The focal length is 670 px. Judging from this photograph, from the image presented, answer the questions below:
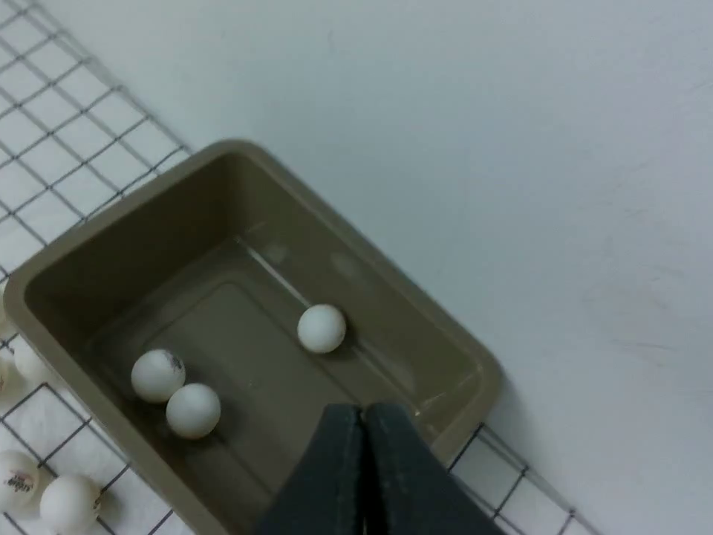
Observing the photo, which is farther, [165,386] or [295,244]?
[295,244]

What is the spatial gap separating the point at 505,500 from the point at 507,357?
131 mm

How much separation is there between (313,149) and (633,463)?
12.78 inches

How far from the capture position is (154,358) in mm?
515

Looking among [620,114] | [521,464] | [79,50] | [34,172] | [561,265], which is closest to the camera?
[620,114]

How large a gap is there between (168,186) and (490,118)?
27.6 cm

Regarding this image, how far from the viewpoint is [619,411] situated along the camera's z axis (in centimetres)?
45.1

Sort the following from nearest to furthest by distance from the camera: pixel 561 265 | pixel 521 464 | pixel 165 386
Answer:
1. pixel 561 265
2. pixel 165 386
3. pixel 521 464

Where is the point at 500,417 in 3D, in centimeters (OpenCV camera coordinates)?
(11.8, 12.4, 55.4)

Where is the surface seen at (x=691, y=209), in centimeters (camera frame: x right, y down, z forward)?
(15.7, -2.7, 32.3)

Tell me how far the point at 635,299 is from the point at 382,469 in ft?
1.077

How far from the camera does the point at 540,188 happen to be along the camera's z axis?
1.250ft

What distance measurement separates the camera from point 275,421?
54.7 cm

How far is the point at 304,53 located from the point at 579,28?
207 mm

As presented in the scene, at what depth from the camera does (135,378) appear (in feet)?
1.694

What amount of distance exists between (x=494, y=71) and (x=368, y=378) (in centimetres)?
30.7

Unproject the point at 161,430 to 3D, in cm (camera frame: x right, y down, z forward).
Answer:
(-15.3, 12.8, 52.3)

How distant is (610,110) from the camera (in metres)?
0.320

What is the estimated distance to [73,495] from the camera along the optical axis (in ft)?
1.518

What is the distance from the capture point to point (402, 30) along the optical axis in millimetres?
381

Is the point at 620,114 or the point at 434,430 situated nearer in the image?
the point at 620,114

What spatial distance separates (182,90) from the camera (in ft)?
2.016
